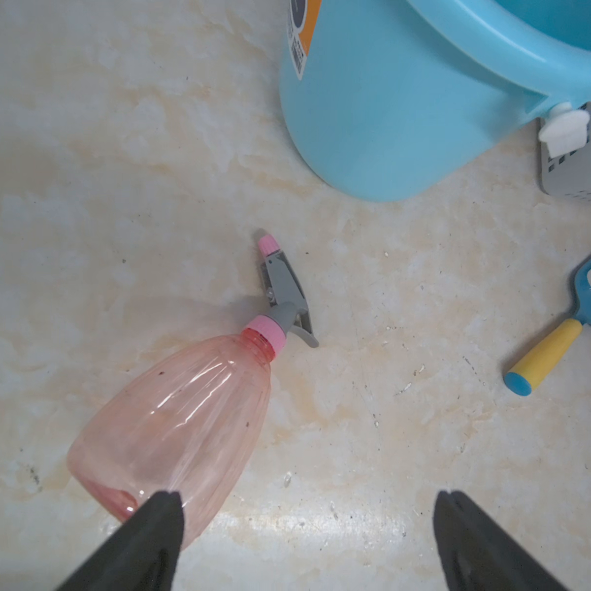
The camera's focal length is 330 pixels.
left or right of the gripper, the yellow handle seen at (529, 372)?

Right

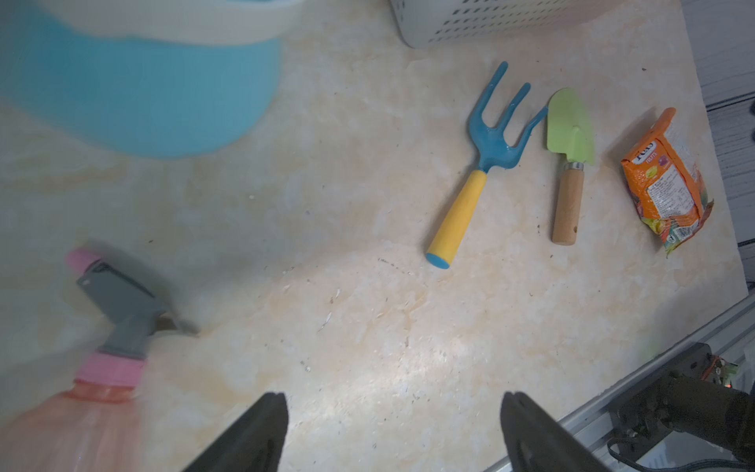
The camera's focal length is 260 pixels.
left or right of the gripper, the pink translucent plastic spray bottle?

Left

